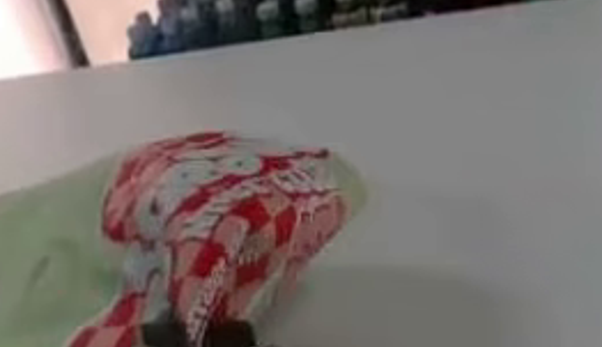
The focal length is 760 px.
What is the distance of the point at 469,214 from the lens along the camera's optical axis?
1.088ft

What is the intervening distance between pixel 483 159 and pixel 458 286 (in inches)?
3.34

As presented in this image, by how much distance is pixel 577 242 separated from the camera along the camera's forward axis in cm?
30.1

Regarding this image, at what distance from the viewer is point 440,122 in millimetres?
401

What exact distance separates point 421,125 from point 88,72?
0.33 metres

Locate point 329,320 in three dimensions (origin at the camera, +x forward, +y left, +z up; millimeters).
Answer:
(297, -10, -56)

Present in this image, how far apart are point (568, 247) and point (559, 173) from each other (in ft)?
0.16

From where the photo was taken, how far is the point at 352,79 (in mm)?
471

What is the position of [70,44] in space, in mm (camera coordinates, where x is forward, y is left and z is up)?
(2340, 735, 409)

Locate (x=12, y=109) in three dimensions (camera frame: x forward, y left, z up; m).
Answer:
(0.605, 0.240, 0.053)

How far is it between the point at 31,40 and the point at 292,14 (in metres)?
1.36

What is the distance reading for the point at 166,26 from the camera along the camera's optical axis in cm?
144.9

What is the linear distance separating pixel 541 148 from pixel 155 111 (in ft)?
0.85

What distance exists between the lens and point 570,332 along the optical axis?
0.27 m

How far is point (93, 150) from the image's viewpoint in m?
0.49

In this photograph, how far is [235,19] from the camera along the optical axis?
138.4 cm

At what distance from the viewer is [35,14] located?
234.5 cm
